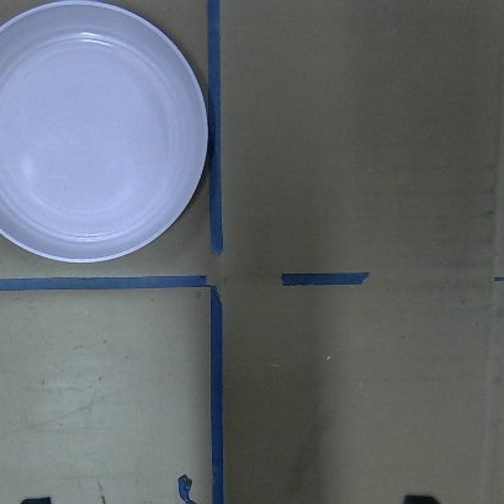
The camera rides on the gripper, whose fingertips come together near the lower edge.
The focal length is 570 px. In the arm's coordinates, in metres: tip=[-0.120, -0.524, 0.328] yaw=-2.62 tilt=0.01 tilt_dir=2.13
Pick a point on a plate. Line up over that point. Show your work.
Plate: at (80, 128)
Spot straight below the gripper: (201, 320)
Offset right in the picture: about -0.096 m
Offset up in the picture: about 0.159 m
Picture right, in the arm's axes = (cos(yaw), sin(yaw)) = (cos(-2.62), sin(-2.62)) = (-0.867, -0.498)
Picture up, in the arm's axes = (-sin(yaw), cos(yaw)) = (0.498, -0.867)
Move = offset right * picture right + offset up * picture up = -0.096 * (-0.867, -0.498) + 0.159 * (0.498, -0.867) = (0.162, -0.090) m
Target = tip + move = (-0.120, -0.524) + (0.162, -0.090) = (0.042, -0.614) m
Distance to move = sqrt(0.162^2 + (-0.090)^2) = 0.185 m
Lined up already (within 0.02 m)? 0.185 >= 0.02, so no
